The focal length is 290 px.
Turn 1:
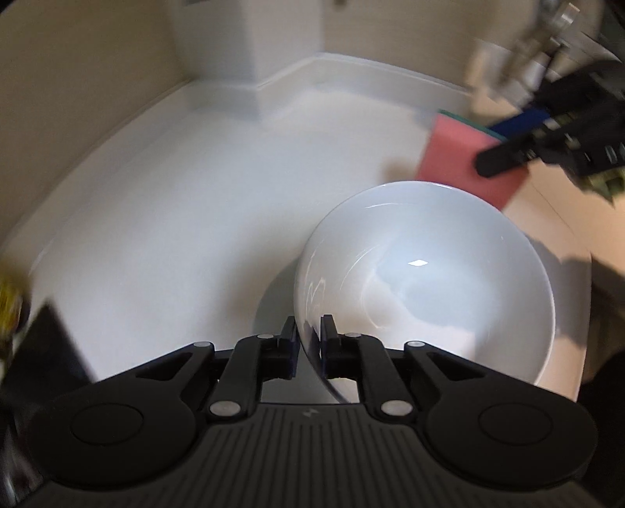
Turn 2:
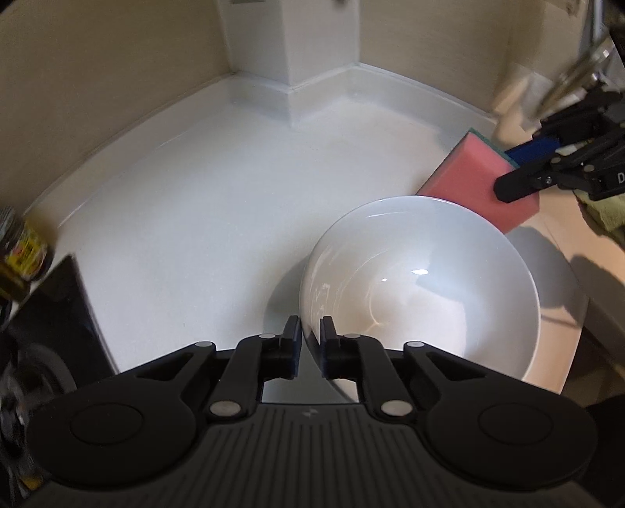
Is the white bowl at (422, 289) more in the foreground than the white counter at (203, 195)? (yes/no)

yes

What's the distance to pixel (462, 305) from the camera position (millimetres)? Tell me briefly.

Measured from the camera, pixel (462, 305) is 184 millimetres away.

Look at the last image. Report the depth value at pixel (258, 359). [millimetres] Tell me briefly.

Measured from the camera, pixel (258, 359) is 84 millimetres away.

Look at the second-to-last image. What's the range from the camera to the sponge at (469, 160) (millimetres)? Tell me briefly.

The camera depth at the sponge at (469, 160) is 159 millimetres.

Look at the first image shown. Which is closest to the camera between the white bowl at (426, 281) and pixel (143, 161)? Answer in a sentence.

Looking at the white bowl at (426, 281) and pixel (143, 161), what sits nearer the lens is the white bowl at (426, 281).

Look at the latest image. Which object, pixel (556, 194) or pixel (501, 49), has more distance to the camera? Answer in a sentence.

Between pixel (556, 194) and pixel (501, 49), the object deeper in the scene is pixel (556, 194).

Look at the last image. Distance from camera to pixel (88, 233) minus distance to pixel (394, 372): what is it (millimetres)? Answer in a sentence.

The depth of pixel (88, 233) exceeds that of pixel (394, 372) by 222 millimetres.

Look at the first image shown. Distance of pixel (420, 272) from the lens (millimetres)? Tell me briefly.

Pixel (420, 272) sits 194 millimetres from the camera.

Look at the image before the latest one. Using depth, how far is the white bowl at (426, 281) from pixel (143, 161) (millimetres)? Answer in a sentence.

The 3D distance between the white bowl at (426, 281) and pixel (143, 161) comes to 381 millimetres.

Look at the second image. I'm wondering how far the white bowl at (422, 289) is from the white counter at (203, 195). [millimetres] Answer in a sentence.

The white counter at (203, 195) and the white bowl at (422, 289) sit about 252 millimetres from each other.

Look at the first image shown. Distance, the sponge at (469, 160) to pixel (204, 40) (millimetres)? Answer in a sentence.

Taking depth into account, the sponge at (469, 160) and pixel (204, 40) are 351 millimetres apart.

